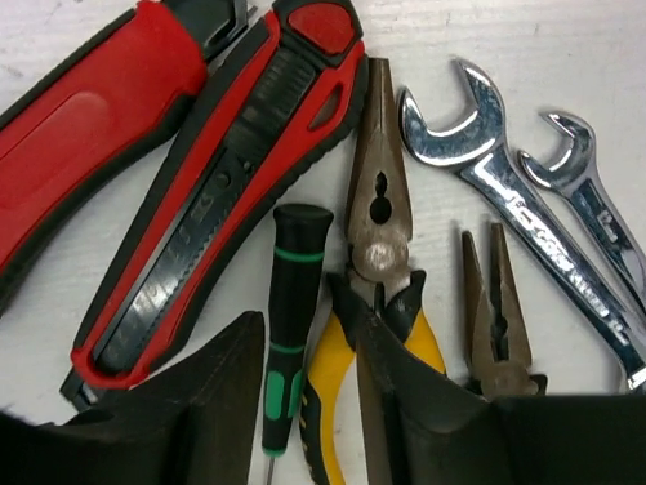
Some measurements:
depth of the point at (232, 0)
Answer: Close to 142mm.
The point at (415, 223) is less than 100mm from camera, true? Write 1 for yes and 0 for no.
Answer: 0
Depth-wise, which is further back, the point at (455, 414) or the point at (3, 139)?
Answer: The point at (3, 139), by depth.
I'd like the distance from the camera to the point at (413, 332).
Answer: 168mm.
distance from the point at (3, 139) to the point at (635, 128)?
Answer: Straight line: 191mm.
What is the distance between the camera and the point at (508, 386)?
Answer: Approximately 179mm.
How far is the point at (635, 128) from me, looking through this camera?
Answer: I'd estimate 165mm.
What's the distance between the point at (232, 0) and the point at (455, 414)?
Answer: Looks like 123mm.
